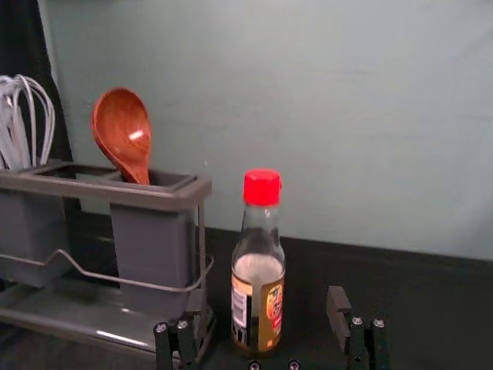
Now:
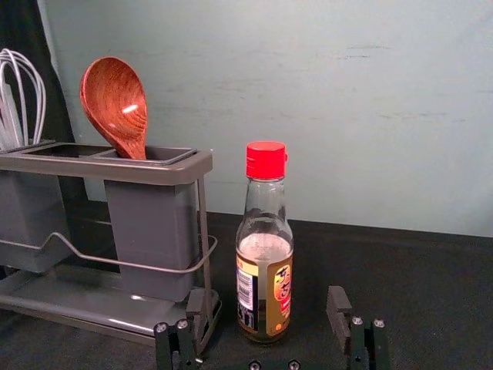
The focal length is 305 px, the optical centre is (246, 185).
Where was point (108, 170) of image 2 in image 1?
[115, 195]
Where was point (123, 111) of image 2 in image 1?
[129, 137]
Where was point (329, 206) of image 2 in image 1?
[320, 221]
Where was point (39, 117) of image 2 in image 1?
[47, 138]
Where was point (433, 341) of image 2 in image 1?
[415, 358]
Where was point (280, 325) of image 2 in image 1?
[271, 342]
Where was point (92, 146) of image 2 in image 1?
[98, 168]
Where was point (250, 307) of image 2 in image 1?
[244, 324]
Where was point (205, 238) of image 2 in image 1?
[203, 258]
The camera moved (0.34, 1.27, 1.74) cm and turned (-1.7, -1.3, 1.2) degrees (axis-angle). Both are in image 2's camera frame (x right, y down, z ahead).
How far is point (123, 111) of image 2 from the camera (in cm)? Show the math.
Match in image 1: (129, 137)
Lens distortion: small
With the camera's turn undone = (129, 137) rotated by (1.7, 1.3, -1.2) degrees = (135, 131)
Shift in y = 131 - 111 = 20 px
Pixels from centre = 131 - 185 = -54 px
Depth = (focal length * move down - pixels from centre * move ahead) / shift = (305 * 1.27 - (-54) * 1.74) / 20 = (387.35 - (-93.96)) / 20 = 481.31 / 20 = 24.1 cm
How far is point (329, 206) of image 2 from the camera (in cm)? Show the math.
Match in image 1: (320, 221)
Lens distortion: small
With the camera's turn undone = (320, 221) rotated by (1.7, 1.3, -1.2) degrees = (328, 210)
Shift in y = 210 - 206 = 4 px, too small to triangulate
Depth by eye: about 79.3 cm
